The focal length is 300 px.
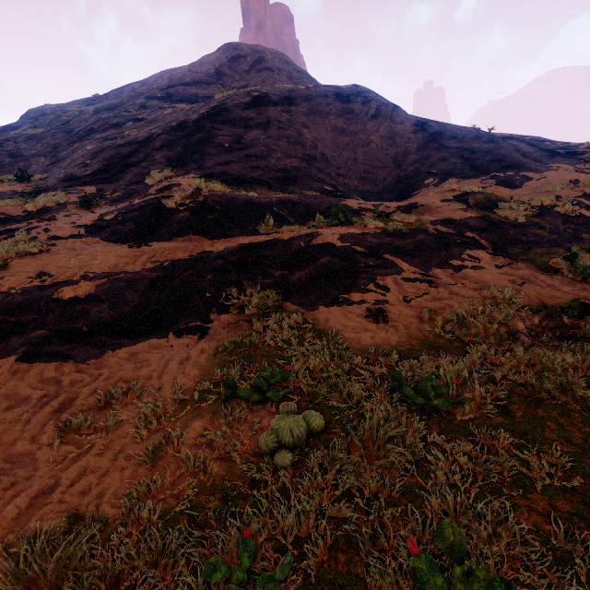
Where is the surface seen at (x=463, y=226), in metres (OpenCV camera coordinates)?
(4.67, -1.91, 8.19)

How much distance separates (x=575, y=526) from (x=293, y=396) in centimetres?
229

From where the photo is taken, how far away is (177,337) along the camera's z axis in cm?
476

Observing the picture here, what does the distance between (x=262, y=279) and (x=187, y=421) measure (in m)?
3.19

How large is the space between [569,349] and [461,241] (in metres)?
4.54

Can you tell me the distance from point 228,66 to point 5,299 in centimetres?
3060

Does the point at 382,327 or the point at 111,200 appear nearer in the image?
the point at 382,327

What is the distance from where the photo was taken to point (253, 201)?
8.85 metres

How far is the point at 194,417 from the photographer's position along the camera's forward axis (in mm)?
3166

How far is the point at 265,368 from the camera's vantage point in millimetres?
3492

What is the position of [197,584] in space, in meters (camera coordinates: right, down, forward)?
(-0.54, 1.61, 1.64)

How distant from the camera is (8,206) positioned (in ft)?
31.2

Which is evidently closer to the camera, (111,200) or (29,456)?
(29,456)

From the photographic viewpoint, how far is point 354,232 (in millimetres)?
7145

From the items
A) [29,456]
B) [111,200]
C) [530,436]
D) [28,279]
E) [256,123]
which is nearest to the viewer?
[530,436]

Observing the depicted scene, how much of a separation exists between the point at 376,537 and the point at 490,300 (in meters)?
4.84

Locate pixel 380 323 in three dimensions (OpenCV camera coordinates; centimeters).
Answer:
(138, 46, 479)

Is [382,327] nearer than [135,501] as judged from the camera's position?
No

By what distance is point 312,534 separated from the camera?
1.80m

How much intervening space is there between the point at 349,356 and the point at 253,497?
213 cm

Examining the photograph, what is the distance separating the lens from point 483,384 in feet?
10.9

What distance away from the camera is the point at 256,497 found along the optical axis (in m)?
2.21

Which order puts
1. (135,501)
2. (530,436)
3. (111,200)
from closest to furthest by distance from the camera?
(135,501), (530,436), (111,200)
